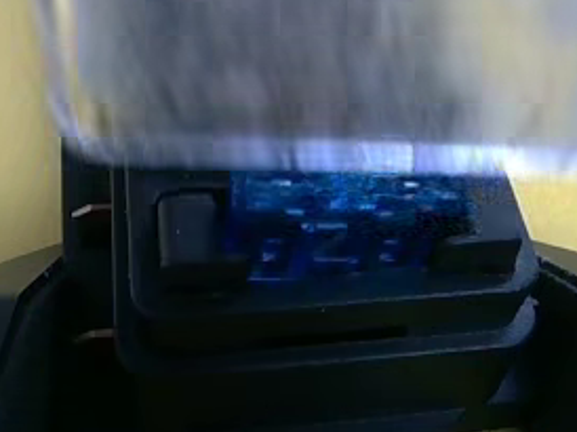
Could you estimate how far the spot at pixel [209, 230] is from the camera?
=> approx. 7.1 cm
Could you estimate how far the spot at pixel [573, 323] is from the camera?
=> approx. 8.0 cm
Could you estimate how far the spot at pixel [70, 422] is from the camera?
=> approx. 8.1 cm
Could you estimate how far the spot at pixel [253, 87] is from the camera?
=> approx. 7.2 cm
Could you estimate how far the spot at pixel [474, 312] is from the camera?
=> approx. 7.8 cm
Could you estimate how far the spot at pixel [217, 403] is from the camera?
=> approx. 7.8 cm
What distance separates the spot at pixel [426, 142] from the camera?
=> approx. 8.0 cm
